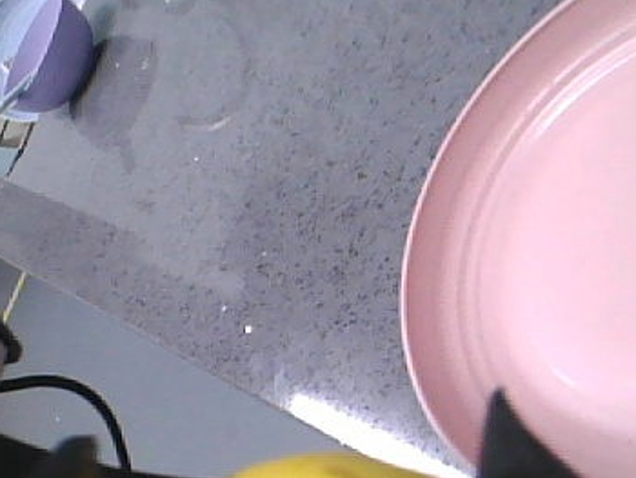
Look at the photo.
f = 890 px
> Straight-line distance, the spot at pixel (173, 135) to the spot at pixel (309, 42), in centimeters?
My estimate is 16.8 cm.
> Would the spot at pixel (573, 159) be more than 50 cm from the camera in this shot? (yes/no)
No.
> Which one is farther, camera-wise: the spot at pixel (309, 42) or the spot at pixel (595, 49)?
The spot at pixel (309, 42) is deeper.
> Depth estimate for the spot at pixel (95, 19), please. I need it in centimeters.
About 100.6 cm.
